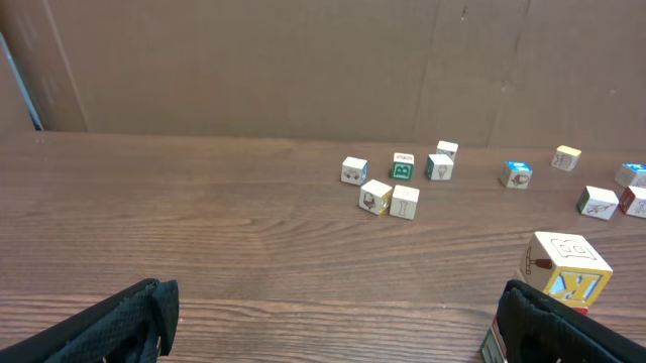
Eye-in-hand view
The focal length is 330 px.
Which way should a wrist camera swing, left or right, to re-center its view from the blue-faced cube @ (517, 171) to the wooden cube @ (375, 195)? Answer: left
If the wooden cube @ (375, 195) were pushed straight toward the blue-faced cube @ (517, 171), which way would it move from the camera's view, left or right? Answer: right
